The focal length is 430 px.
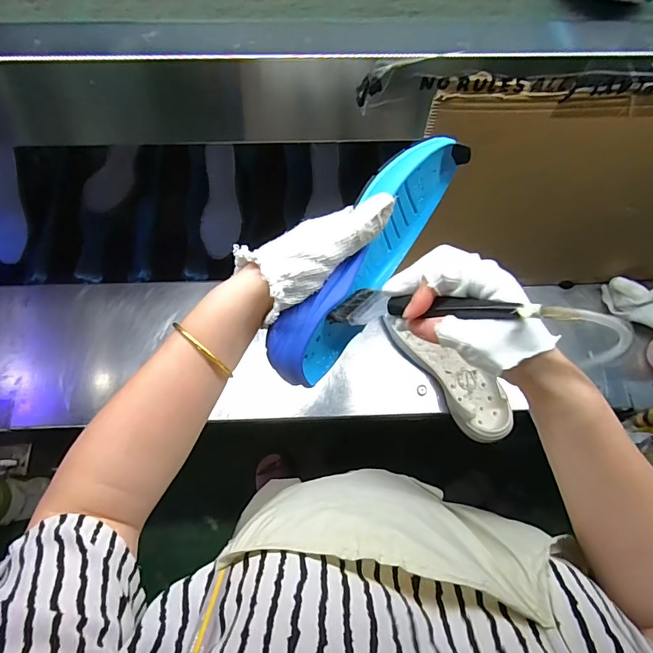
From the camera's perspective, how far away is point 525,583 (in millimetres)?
247

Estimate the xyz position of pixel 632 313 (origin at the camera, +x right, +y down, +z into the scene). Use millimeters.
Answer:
(501, -21, 703)

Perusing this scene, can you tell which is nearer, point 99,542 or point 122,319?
point 99,542

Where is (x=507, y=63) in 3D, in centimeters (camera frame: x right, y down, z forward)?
(15.3, -22.1, 36.1)

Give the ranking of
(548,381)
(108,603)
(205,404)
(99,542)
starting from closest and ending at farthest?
(108,603), (99,542), (548,381), (205,404)

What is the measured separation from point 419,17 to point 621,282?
561 mm

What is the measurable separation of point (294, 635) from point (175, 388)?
0.176m

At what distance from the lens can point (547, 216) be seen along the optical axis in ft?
2.201

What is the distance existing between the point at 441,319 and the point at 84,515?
270 mm

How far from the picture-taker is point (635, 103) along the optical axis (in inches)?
15.38

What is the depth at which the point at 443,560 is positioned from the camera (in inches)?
9.92

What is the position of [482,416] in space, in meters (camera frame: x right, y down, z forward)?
(0.237, 0.137, 0.651)

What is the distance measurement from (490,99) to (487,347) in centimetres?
24.2

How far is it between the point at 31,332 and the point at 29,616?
638 millimetres

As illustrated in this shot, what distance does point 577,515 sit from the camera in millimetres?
321

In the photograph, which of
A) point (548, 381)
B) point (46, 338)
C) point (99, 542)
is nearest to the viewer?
point (99, 542)

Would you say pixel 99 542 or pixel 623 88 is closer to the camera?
pixel 99 542

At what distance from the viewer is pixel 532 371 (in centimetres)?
28.7

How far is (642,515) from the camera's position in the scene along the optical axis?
288 mm

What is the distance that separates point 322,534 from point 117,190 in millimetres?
716

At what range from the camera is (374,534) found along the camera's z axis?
257 millimetres

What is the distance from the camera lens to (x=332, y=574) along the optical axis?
0.236 metres

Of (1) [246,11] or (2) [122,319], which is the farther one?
(2) [122,319]
